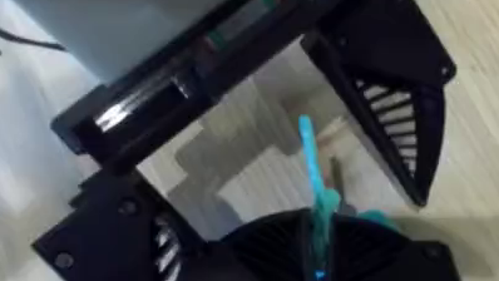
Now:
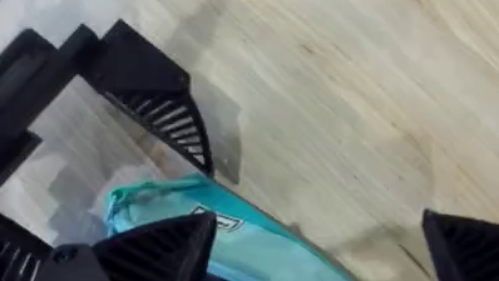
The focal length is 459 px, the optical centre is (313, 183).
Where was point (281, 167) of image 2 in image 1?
[480, 236]
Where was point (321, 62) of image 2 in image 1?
out of view
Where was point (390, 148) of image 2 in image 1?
out of view
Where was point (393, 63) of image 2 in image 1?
out of view
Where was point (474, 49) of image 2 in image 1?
out of view
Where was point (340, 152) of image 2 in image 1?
out of view
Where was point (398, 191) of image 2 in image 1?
out of view
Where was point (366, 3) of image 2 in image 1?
out of view
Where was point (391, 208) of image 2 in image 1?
out of view
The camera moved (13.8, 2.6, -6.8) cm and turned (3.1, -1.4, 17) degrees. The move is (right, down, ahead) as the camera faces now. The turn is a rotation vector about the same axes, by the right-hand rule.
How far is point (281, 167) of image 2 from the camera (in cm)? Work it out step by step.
In image 1: (480, 236)
Lens distortion: small
Without the rotation = (480, 236) rotated by (-3.1, 1.4, -17) degrees = (506, 208)
Disparity in x = 506 - 281 = 225 px
Pixels from centre = 506 - 313 = 193 px
Depth = (focal length * move right - pixels from centre * move ahead) / disparity = (459 * 13.8 - 193 * (-6.8)) / 225 = (6334.2 - (-1312.4)) / 225 = 7646.6 / 225 = 34.0 cm
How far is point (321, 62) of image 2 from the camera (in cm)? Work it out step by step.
In image 1: out of view, so can't triangulate
Depth ~ 34.8 cm
